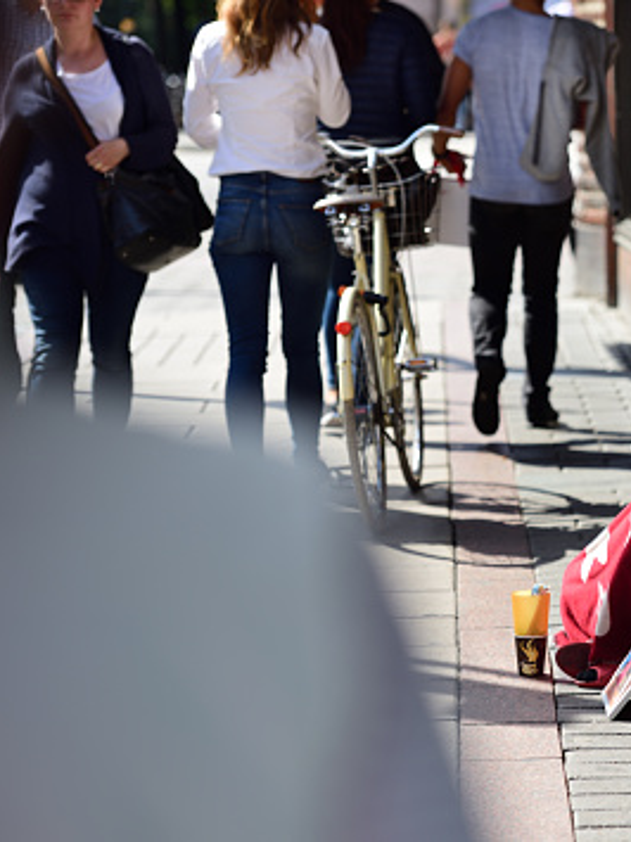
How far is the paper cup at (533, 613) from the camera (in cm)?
1032.8
